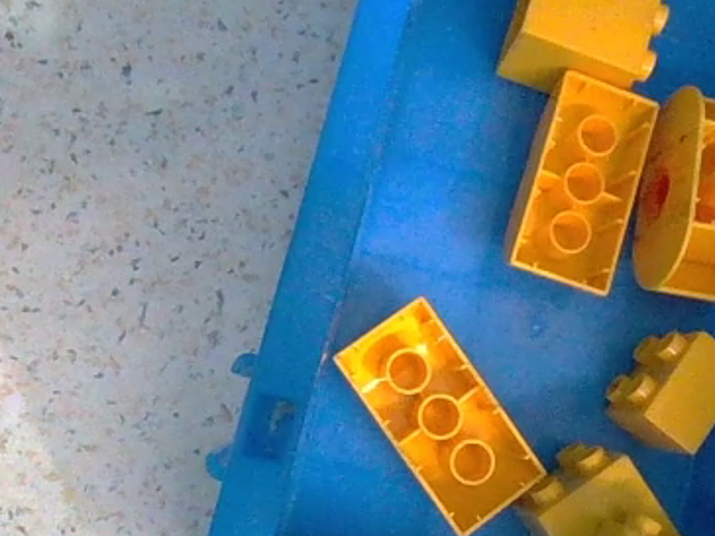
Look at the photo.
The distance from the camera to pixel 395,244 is 24.7 cm.
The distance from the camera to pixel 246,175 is 25.1 cm.
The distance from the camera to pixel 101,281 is 24.3 cm.
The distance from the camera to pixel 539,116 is 25.7 cm.
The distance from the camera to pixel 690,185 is 21.5 cm.
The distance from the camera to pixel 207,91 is 25.5 cm.
